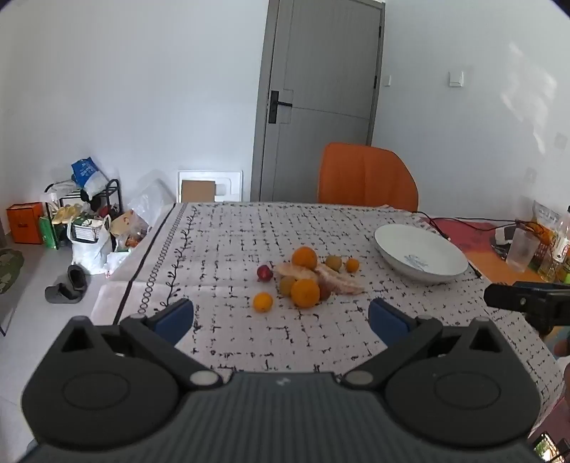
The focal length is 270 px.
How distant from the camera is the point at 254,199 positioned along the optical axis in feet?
6.448

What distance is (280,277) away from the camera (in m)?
0.413

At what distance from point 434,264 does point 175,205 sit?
626 mm

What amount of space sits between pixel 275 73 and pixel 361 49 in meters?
0.699

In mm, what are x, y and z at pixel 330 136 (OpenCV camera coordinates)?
(358, -755, 1850)

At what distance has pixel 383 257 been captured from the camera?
0.499 meters

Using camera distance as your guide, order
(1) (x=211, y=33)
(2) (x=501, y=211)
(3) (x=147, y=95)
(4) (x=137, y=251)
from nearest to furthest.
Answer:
(4) (x=137, y=251) → (2) (x=501, y=211) → (1) (x=211, y=33) → (3) (x=147, y=95)

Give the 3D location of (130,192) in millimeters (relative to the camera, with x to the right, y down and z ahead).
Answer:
(-1160, -342, 1758)

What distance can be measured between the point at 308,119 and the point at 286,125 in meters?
0.168

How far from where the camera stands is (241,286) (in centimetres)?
37.9

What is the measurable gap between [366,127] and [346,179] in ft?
3.822

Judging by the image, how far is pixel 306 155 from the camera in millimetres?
1885

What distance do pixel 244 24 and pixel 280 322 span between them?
6.237ft

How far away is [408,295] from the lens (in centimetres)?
39.3

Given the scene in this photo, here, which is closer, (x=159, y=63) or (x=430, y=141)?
(x=430, y=141)

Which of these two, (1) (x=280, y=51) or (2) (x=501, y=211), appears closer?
(2) (x=501, y=211)

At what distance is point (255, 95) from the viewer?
5.335ft

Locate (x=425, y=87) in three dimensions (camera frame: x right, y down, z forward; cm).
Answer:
(84.1, -88.1, 120.5)

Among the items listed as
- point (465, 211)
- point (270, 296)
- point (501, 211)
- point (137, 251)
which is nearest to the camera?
point (270, 296)

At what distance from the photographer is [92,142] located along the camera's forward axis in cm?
151.8

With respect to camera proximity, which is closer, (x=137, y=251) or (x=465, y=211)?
(x=137, y=251)

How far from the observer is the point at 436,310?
0.360 meters

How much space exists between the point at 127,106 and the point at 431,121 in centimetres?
197.4
